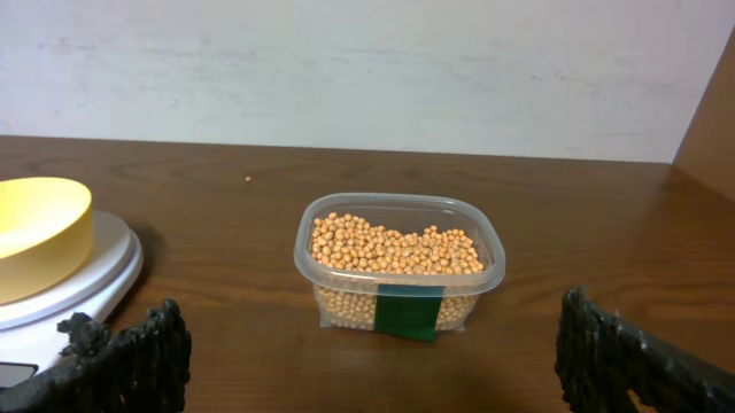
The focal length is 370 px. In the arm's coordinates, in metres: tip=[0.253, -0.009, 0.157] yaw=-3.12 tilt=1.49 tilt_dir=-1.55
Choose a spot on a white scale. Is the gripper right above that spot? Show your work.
White scale: at (90, 291)
Spot straight below the gripper: below the image
Gap right in the image ≈ -0.203 m
Gap up in the image ≈ 0.144 m
Image right, in the arm's axes = (cos(yaw), sin(yaw)) = (cos(-3.12), sin(-3.12)) = (-1.000, -0.022)
Image up, in the arm's axes = (-sin(yaw), cos(yaw)) = (0.022, -1.000)
Move = gap right × image right + gap up × image up = -0.203 × (-1.000, -0.022) + 0.144 × (0.022, -1.000) = (0.206, -0.140) m
New position = tip + move = (0.253, -0.009) + (0.206, -0.140) = (0.459, -0.149) m
Length of the move = √(0.206² + (-0.140)²) = 0.249 m
Lined up (within 0.02 m)? 0.249 ≥ 0.02, so no
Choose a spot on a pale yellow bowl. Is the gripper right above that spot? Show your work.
Pale yellow bowl: at (39, 210)
Spot straight below the gripper: below the image
Gap right in the image ≈ -0.276 m
Gap up in the image ≈ 0.206 m
Image right, in the arm's axes = (cos(yaw), sin(yaw)) = (cos(-3.12), sin(-3.12)) = (-1.000, -0.022)
Image up, in the arm's axes = (-sin(yaw), cos(yaw)) = (0.022, -1.000)
Move = gap right × image right + gap up × image up = -0.276 × (-1.000, -0.022) + 0.206 × (0.022, -1.000) = (0.281, -0.200) m
New position = tip + move = (0.253, -0.009) + (0.281, -0.200) = (0.534, -0.209) m
Length of the move = √(0.281² + (-0.200)²) = 0.345 m
Lined up (within 0.02 m)? 0.345 ≥ 0.02, so no
